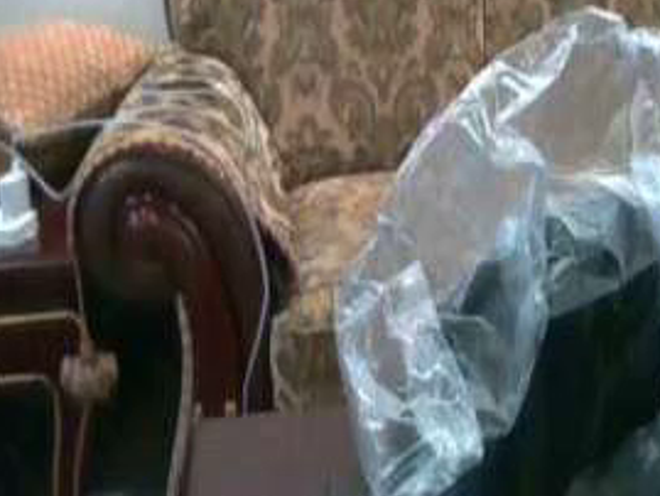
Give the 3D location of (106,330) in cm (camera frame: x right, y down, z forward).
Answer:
(-40.5, 11.1, 145.4)

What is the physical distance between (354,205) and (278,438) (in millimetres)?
815

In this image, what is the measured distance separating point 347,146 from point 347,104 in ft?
0.24

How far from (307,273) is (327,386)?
18.2 cm

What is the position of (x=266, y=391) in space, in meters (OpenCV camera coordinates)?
(-0.113, 0.190, 1.418)

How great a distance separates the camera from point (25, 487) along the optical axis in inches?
63.19

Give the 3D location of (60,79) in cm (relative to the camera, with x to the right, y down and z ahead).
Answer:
(-57.7, -27.0, 170.7)

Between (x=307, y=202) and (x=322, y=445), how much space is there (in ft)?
2.84

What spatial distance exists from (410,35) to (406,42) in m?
0.02

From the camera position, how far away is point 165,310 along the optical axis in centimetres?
142.9

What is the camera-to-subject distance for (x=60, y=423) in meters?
1.50

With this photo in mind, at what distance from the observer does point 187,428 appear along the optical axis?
1.45 m

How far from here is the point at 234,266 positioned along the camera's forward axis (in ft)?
4.56

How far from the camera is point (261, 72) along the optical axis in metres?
1.88

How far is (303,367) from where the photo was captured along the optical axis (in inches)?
54.86

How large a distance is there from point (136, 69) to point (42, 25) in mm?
272

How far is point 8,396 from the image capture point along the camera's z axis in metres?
1.52

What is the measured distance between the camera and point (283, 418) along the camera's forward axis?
3.272 feet
